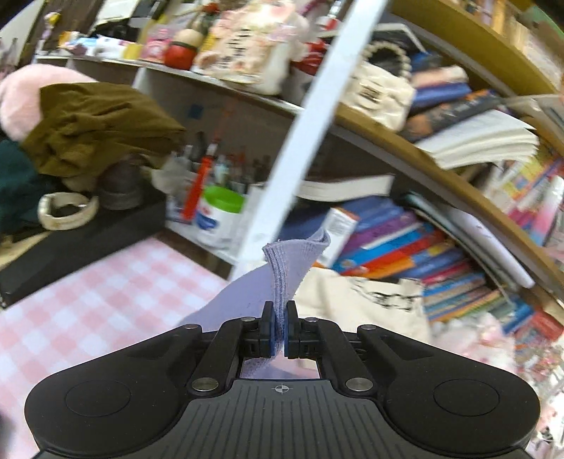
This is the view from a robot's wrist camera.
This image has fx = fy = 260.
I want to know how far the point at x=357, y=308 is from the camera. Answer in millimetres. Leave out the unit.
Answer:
397
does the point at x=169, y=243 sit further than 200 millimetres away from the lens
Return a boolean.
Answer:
true
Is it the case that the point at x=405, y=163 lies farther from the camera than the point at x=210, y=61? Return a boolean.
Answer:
true
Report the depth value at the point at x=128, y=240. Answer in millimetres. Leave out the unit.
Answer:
384
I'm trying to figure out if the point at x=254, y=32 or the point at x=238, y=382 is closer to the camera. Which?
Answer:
point at x=238, y=382
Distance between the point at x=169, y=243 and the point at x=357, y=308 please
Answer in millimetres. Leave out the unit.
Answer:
354
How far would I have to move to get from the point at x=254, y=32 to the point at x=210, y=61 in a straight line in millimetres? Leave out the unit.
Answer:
82
